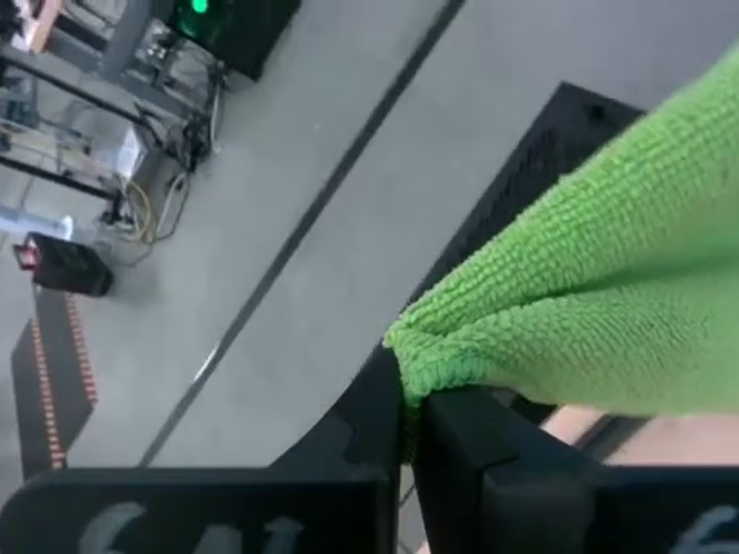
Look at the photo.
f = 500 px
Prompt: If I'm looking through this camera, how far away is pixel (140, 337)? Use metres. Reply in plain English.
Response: The camera is 2.62 m from pixel (140, 337).

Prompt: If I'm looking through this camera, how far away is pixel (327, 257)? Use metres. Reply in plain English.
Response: The camera is 1.84 m from pixel (327, 257).

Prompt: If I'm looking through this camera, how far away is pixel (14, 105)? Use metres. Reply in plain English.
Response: The camera is 3.27 m from pixel (14, 105).

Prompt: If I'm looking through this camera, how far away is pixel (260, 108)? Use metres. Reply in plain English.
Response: The camera is 2.36 m from pixel (260, 108).

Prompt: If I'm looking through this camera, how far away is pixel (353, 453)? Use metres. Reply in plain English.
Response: The camera is 0.06 m from pixel (353, 453).

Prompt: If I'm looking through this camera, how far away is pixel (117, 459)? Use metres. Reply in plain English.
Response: The camera is 2.51 m from pixel (117, 459).

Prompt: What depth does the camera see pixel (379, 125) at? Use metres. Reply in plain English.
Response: Looks like 1.82 m.

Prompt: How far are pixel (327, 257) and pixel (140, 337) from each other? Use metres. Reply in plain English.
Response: The distance is about 1.38 m.

